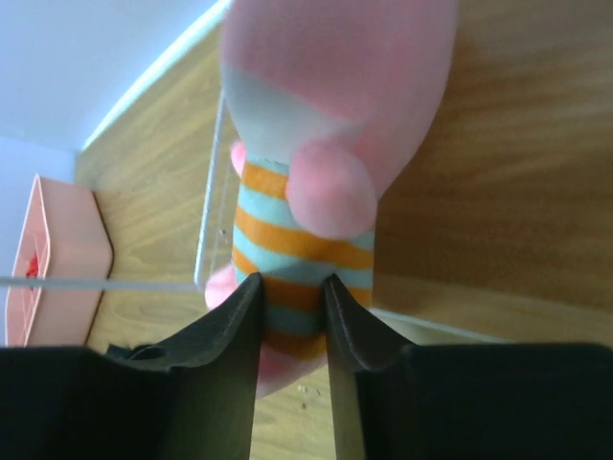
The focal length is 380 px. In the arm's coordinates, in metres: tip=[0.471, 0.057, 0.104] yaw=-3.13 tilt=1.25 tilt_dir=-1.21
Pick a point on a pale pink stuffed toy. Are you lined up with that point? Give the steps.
Pale pink stuffed toy: pixel (335, 83)
Going straight down, the gripper lands at: (396, 290)
Gap right in the picture ≈ 0.046 m, after correcting for the viewing angle (in raw pixels, the point is left of the landing spot)
Gap up in the picture ≈ 0.055 m
Picture right, in the arm's axes = (cos(yaw), sin(yaw)) = (cos(-3.13), sin(-3.13)) = (-1.000, -0.012)
Picture up, in the arm's axes = (-sin(yaw), cos(yaw)) = (0.012, -1.000)
Move = gap right × picture right + gap up × picture up = 0.046 × (-1.000, -0.012) + 0.055 × (0.012, -1.000) = (-0.045, -0.056) m
Goal = tip + move = (0.471, 0.057) + (-0.045, -0.056) = (0.426, 0.001) m
Length of the move = √((-0.045)² + (-0.056)²) = 0.072 m
Lined up (within 0.02 m)? 0.072 ≥ 0.02, so no
